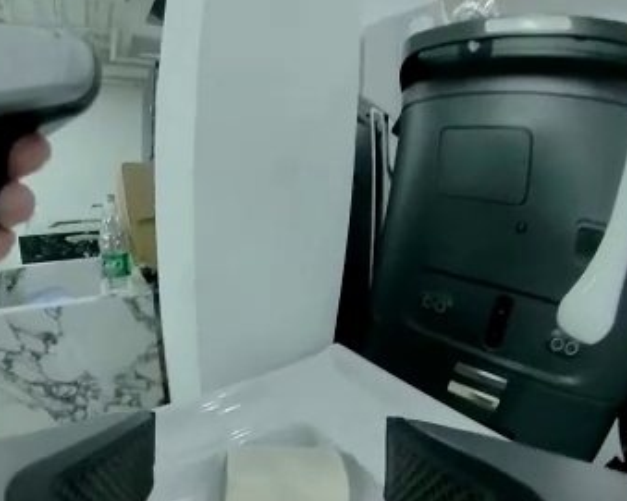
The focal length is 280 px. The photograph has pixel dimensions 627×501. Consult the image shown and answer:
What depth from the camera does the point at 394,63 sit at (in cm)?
158.1

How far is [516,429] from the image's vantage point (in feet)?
1.29

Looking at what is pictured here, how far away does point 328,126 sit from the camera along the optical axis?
374 millimetres

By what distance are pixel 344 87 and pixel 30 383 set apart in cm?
77.6

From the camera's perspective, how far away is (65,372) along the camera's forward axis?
40.1 centimetres

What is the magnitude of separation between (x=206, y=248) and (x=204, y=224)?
0.085 feet

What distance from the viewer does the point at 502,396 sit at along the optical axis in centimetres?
41.3

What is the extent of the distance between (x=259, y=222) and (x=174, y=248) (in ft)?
0.39

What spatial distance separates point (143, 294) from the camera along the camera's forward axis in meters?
0.50

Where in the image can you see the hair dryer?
[283,492]

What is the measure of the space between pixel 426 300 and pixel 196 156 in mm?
452

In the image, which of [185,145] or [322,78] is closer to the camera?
[185,145]

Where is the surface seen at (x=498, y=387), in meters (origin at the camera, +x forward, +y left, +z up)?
(0.418, -0.328, -0.225)

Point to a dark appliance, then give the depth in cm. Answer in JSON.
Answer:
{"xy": [520, 193], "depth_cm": 40.6}

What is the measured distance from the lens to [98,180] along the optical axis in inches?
115.21

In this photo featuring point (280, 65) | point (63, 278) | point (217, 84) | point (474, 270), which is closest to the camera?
point (217, 84)

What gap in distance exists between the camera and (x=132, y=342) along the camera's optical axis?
49.6cm

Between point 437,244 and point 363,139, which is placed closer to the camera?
point 437,244

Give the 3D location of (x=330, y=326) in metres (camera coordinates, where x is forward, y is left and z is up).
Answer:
(0.442, -0.028, -0.121)
